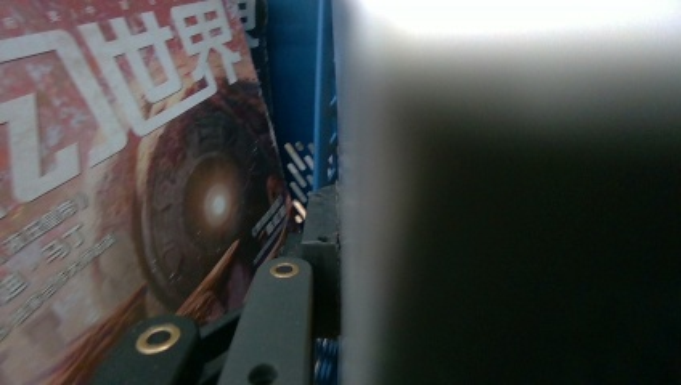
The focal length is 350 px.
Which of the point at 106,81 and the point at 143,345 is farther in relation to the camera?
the point at 106,81

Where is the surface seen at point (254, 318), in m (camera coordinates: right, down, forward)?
(-0.016, 0.024, 0.068)

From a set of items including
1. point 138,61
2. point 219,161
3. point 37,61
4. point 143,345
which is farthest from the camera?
point 219,161

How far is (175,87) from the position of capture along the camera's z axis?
0.492 ft

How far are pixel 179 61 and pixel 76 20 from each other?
0.142ft

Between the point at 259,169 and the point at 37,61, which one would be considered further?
the point at 259,169

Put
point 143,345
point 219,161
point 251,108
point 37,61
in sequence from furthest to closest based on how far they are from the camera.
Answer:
point 251,108 > point 219,161 > point 37,61 > point 143,345

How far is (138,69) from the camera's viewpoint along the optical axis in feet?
0.43

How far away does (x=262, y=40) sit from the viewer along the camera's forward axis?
0.23 m

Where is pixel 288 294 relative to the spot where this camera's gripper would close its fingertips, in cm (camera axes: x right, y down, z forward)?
(-2.0, 1.6, -3.7)

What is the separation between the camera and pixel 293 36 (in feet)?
0.77

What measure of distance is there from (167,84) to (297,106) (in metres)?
0.13

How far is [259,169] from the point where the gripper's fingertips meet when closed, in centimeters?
11.6

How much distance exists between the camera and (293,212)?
0.838 ft

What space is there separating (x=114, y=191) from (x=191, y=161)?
4.0cm

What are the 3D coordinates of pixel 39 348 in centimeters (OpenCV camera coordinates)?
(-8.9, 4.6, 10.2)

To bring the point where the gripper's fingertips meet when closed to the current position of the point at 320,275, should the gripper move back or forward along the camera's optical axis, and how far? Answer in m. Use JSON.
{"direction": "back", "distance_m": 0.018}

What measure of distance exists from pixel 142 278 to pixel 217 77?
101mm

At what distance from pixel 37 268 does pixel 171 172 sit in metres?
0.06

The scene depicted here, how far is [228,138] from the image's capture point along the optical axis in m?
0.18

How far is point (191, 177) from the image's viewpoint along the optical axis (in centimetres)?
16.0

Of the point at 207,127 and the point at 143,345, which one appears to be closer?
the point at 143,345

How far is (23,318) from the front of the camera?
0.10m

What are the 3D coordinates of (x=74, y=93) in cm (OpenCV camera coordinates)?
(-8.5, -3.2, 11.1)

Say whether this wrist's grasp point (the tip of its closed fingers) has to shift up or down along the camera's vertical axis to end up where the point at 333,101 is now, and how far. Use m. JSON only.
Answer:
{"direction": "up", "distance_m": 0.051}

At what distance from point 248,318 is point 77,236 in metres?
0.08

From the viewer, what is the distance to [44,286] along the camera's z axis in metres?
0.10
